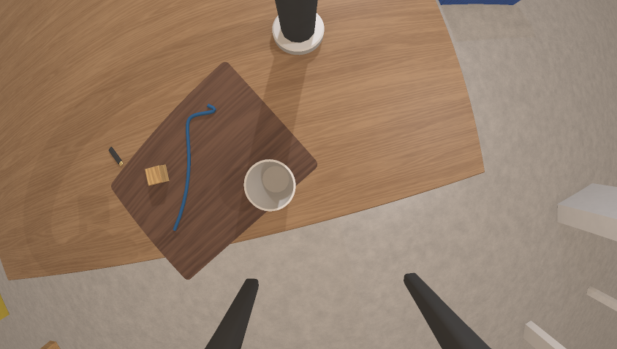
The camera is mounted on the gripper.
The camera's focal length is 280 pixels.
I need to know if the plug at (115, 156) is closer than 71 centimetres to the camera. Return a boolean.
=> true
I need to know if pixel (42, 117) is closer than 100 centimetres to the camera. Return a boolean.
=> true
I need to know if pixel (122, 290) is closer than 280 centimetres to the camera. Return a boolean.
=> true
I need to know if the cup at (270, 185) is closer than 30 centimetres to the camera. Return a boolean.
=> false
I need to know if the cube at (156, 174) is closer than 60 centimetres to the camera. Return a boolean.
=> true
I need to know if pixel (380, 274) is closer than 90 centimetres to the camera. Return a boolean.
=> false
